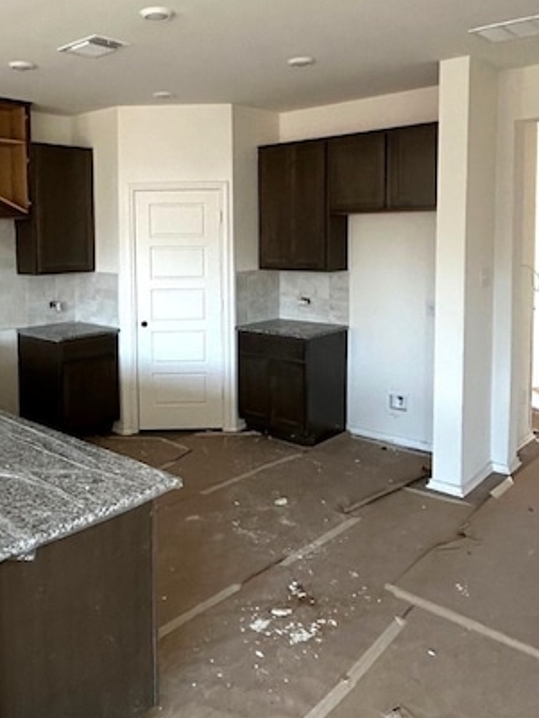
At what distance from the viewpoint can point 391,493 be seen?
4.11 m

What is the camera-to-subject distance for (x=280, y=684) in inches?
94.9

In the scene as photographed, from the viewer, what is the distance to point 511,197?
4.16 metres

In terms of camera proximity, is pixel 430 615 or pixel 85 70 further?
pixel 85 70

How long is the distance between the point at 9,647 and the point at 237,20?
2616 mm

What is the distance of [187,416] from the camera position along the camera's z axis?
507cm

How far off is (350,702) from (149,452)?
260cm

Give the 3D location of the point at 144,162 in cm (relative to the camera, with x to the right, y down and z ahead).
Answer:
(-97, -153, 463)

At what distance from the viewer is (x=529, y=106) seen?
158 inches

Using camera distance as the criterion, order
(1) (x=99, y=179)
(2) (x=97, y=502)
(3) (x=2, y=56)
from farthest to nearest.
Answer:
1. (1) (x=99, y=179)
2. (3) (x=2, y=56)
3. (2) (x=97, y=502)

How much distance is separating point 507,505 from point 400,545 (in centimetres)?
92

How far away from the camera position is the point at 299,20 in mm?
2829

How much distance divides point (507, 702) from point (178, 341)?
3216 mm

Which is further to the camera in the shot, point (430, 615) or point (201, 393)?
point (201, 393)

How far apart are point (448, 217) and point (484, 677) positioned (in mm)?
2344

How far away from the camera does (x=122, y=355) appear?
4917 millimetres

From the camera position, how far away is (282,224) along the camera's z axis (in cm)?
497

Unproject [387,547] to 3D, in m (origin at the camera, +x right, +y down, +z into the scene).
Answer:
(0.55, 0.91, 3.44)

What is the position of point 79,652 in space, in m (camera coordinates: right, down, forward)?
(-0.54, 0.81, 1.81)

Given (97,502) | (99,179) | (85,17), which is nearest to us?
(97,502)

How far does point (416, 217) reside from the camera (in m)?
4.67

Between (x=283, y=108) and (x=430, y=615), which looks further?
(x=283, y=108)

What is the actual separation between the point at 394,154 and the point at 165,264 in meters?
1.85
